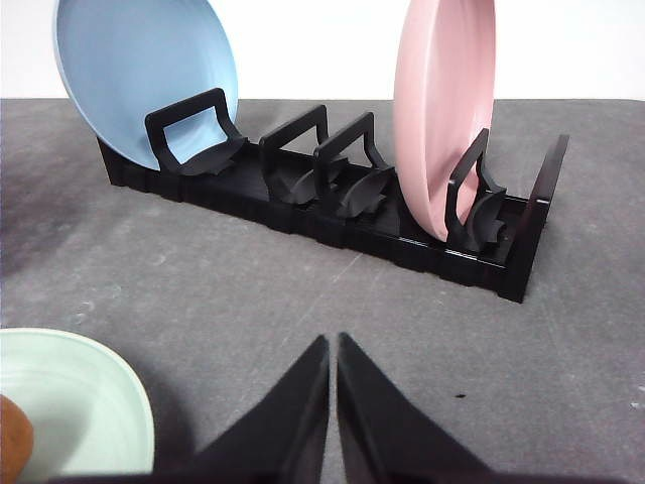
Could you estimate how far point 433,461 is from the camera in cm? Round it. Leave out the unit.
7
Judging from the image, how far is point 111,310 from point 433,461 in cm? Round it. Leave out the unit.
29
What's the camera's distance to point 208,349 in cm? Round it. Leave out the unit.
28
which is deeper point 111,310 or point 384,203
point 384,203
Between point 30,235 and point 208,349, how far is it in cm? Round it. Leave out the unit.
22
Give me the range from the camera to point 543,432. I need it in cm. Round it. Leave out the unit.
23
Tell me the distance between point 543,432 and point 384,203. I need it in cm. Round it. Leave out the unit.
23
